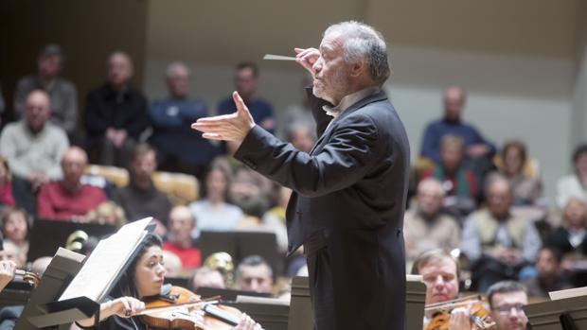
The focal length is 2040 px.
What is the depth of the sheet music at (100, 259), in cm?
706.6
